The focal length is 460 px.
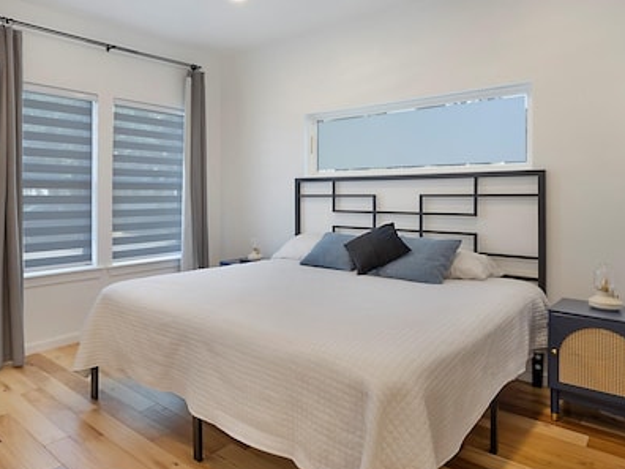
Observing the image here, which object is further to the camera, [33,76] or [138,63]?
[138,63]

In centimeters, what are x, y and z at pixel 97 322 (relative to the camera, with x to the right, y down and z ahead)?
(-123, 50, 245)

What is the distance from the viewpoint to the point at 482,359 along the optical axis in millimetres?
2091

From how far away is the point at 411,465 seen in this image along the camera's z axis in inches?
59.2

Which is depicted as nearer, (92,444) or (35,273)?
(92,444)

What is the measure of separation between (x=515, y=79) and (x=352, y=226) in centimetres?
158

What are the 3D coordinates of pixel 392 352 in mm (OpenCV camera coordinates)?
(254, 396, 1663)

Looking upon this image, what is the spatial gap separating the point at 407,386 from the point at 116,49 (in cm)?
355

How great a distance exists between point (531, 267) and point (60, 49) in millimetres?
3784

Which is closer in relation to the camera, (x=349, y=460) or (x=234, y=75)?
(x=349, y=460)

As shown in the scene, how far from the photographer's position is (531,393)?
316 cm

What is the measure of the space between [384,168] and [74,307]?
9.25ft

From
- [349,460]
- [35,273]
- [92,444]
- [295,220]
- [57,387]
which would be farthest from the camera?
[295,220]

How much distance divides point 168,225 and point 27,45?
2.00 m

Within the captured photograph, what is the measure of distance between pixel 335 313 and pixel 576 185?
1.90 metres

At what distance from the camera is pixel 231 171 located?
475cm

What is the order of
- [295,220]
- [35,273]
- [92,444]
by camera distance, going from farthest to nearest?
[295,220] → [35,273] → [92,444]

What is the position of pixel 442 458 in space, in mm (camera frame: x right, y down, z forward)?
(423, 758, 1728)

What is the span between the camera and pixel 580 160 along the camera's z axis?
3.07 meters

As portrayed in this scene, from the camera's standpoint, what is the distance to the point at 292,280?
9.50 feet

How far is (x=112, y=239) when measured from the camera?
3.83 meters

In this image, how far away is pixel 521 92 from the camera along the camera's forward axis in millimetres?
3307

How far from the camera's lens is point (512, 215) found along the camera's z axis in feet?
10.9
